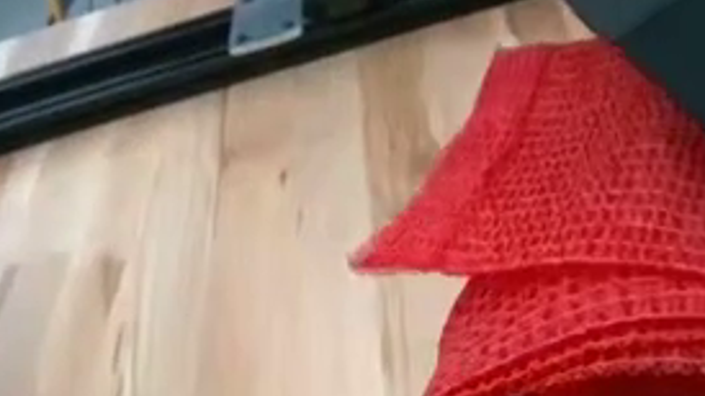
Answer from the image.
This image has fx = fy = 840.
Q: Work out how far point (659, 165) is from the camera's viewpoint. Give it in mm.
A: Approximately 92 millimetres
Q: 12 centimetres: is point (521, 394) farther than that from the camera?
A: Nope
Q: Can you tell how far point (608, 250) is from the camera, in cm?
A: Approximately 8.5 centimetres
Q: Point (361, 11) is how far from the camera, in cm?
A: Approximately 56.7 centimetres
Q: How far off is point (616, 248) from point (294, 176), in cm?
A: Approximately 40.9 centimetres
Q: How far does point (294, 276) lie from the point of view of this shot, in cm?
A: Approximately 42.8 centimetres
